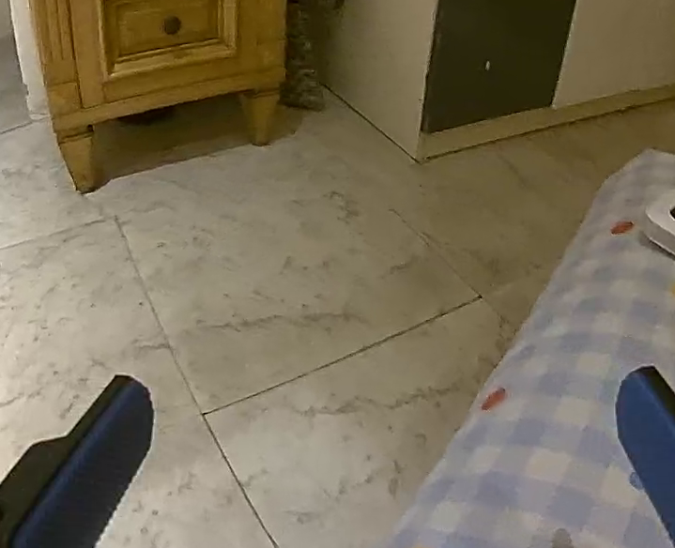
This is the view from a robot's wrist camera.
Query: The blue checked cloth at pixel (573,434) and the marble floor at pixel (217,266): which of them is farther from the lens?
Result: It would be the marble floor.
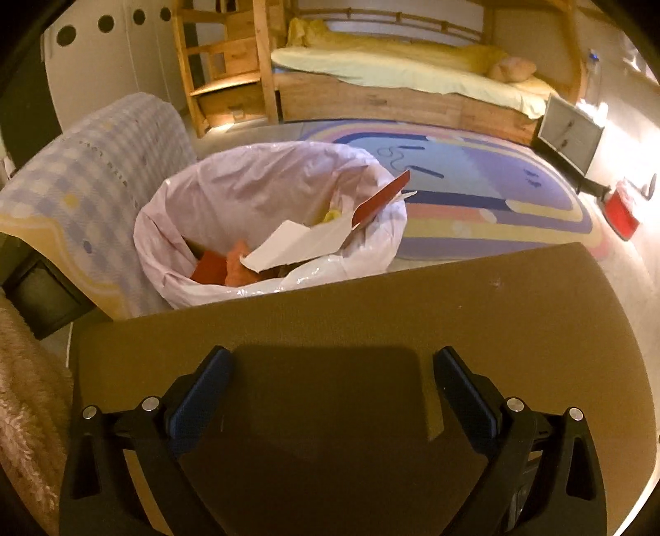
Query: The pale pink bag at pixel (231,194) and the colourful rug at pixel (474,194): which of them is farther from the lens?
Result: It would be the colourful rug.
